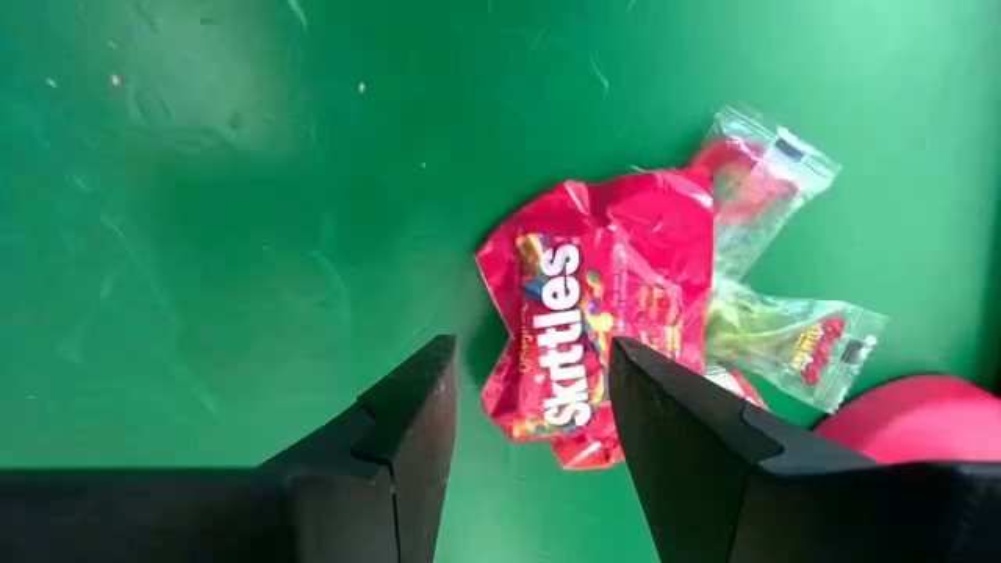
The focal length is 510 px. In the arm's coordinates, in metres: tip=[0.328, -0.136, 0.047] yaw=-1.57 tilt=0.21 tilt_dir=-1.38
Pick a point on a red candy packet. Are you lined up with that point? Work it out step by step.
Red candy packet: at (596, 260)
Going straight down, the gripper lands at: (509, 303)
Error right in the picture: about 0.023 m
Error up in the picture: about 0.013 m
Picture right, in the arm's axes = (cos(yaw), sin(yaw)) = (cos(-1.57), sin(-1.57)) = (0.001, -1.000)
Picture up, in the arm's axes = (-sin(yaw), cos(yaw)) = (1.000, 0.001)
Move = error right * picture right + error up * picture up = 0.023 * (0.001, -1.000) + 0.013 * (1.000, 0.001) = (0.013, -0.023) m
New position = tip + move = (0.328, -0.136) + (0.013, -0.023) = (0.341, -0.159) m
Distance to move = sqrt(0.013^2 + (-0.023)^2) = 0.026 m
Lined up (within 0.02 m)? 0.026 >= 0.02, so no
